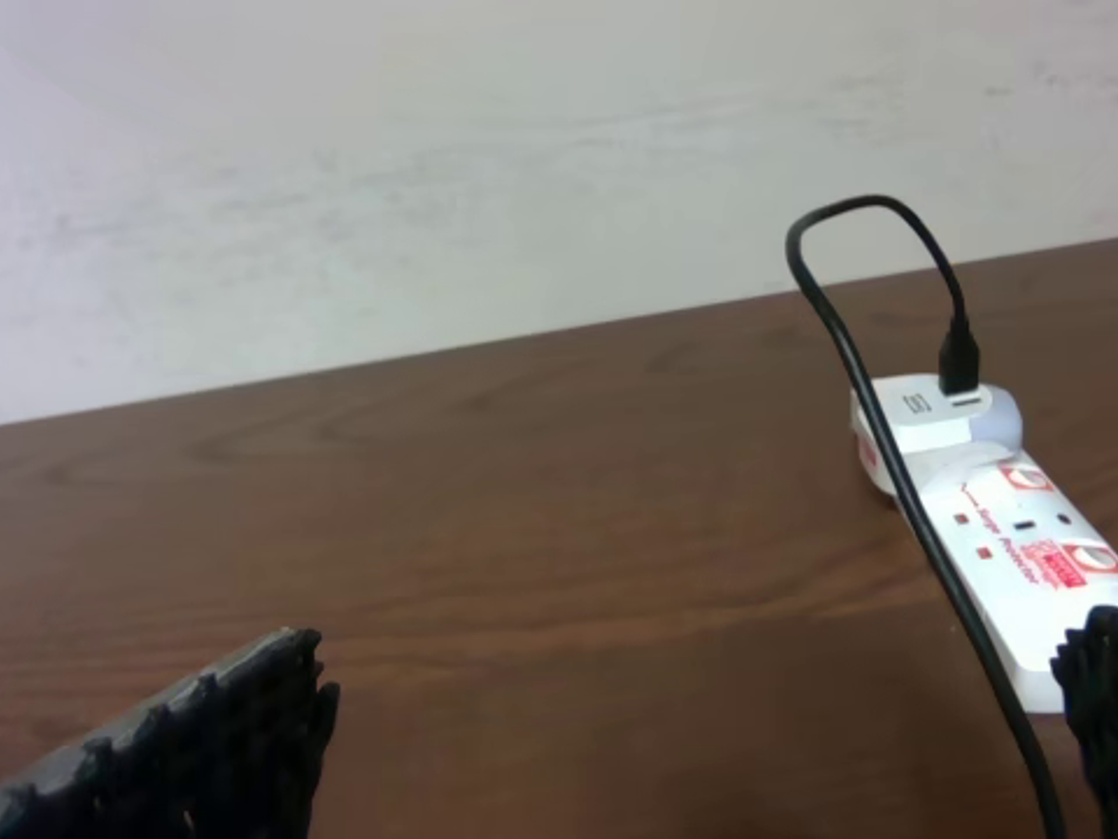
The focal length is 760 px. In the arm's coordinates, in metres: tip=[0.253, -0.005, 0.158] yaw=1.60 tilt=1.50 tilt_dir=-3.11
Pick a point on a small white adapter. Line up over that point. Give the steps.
Small white adapter: at (1039, 567)
Spot straight below the gripper: below the image
Gap right in the image ~ 0.122 m
Gap up in the image ~ 0.162 m
Image right, in the arm's axes = (cos(yaw), sin(yaw)) = (cos(1.60), sin(1.60)) = (-0.029, 1.000)
Image up, in the arm's axes = (-sin(yaw), cos(yaw)) = (-1.000, -0.029)
Move = gap right * image right + gap up * image up = 0.122 * (-0.029, 1.000) + 0.162 * (-1.000, -0.029) = (-0.166, 0.117) m
Goal = tip + move = (0.253, -0.005) + (-0.166, 0.117) = (0.087, 0.112) m
Distance to move = sqrt((-0.166)**2 + 0.117**2) = 0.203 m
Lined up already (within 0.02 m)? 0.203 >= 0.02, so no
